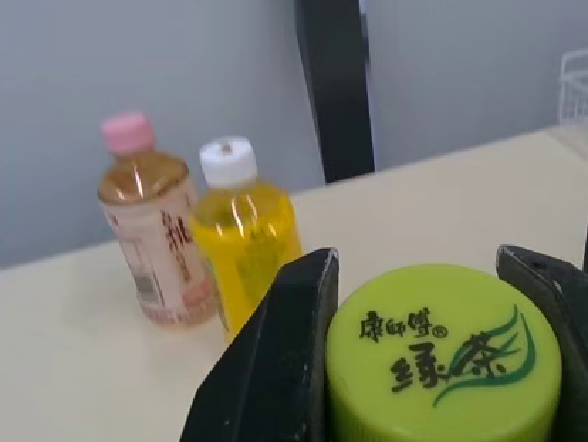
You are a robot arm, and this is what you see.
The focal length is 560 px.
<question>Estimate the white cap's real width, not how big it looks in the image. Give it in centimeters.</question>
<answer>2.9</answer>
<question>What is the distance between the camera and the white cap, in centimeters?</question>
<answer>29.8</answer>
